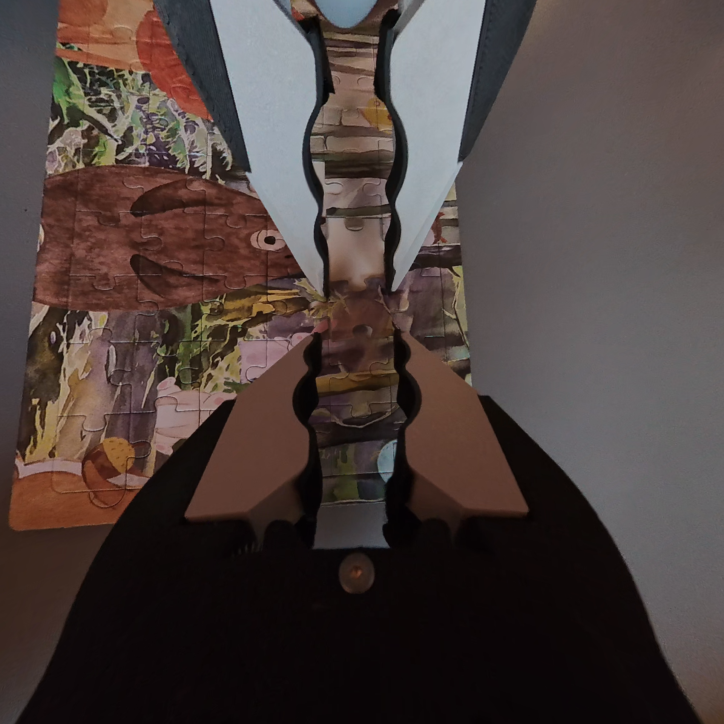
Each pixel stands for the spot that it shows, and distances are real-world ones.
Query: How far apart, point to point, are pixel <515, 157> and pixel <59, 240>?
Result: roughly 25.3 cm
Query: Judging by depth only, is pixel <695, 415> nearer to the viewer than pixel <270, 382>? Return a boolean.
Result: false
Query: From the camera's point of view, which is nearer: pixel <59, 240> or pixel <515, 157>?
Result: pixel <59, 240>
Query: Nearer to camera: pixel <6, 183>, or pixel <534, 114>?
Result: pixel <6, 183>
Query: How far is pixel <6, 183> away from pixel <270, 382>?
Result: roughly 18.2 cm
